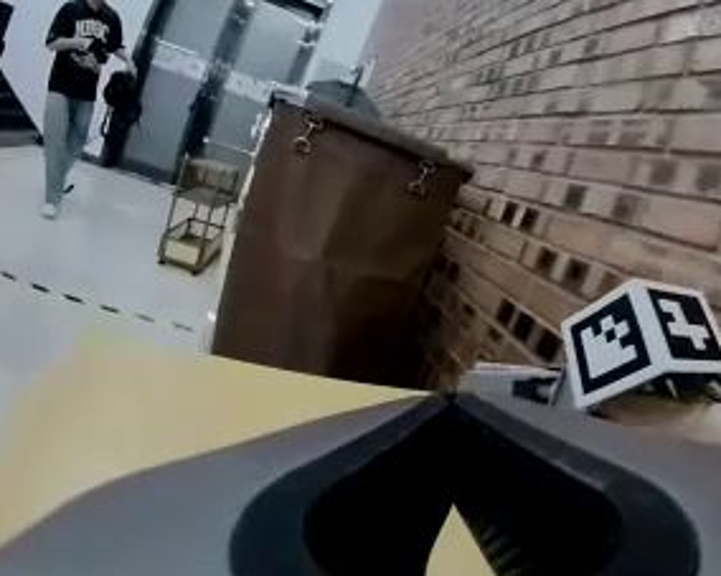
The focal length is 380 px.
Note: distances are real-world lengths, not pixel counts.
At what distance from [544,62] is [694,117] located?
1.438 ft

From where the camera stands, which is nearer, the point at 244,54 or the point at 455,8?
the point at 455,8

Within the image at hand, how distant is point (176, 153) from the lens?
13.215ft

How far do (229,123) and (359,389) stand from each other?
430.9 cm

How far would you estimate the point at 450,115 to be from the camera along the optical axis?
1.109 m

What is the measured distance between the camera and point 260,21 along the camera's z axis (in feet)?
12.127

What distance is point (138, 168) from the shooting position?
400.9cm

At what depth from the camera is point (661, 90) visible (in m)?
0.395

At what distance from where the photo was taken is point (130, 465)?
25.9 cm

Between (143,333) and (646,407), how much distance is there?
5.937ft

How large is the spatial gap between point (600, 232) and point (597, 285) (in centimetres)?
8.2

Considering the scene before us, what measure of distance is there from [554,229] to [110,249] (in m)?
2.520

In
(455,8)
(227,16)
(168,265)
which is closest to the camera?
(455,8)

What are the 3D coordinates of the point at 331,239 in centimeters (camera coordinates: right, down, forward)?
(-5.4, -8.5, 69.2)

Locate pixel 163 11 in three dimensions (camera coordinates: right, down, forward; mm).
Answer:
(-2352, -2925, 3494)

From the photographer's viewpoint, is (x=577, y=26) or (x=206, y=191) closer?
(x=577, y=26)

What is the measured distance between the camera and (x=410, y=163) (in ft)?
2.209

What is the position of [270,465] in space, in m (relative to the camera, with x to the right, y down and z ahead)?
(-0.020, 0.038, 0.082)

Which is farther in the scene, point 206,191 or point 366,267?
point 206,191

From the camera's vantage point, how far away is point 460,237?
0.897m

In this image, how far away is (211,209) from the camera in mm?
2469

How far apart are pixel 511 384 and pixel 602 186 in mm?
375

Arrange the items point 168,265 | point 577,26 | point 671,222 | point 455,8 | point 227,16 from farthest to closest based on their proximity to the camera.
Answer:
point 227,16 > point 168,265 > point 455,8 > point 577,26 > point 671,222
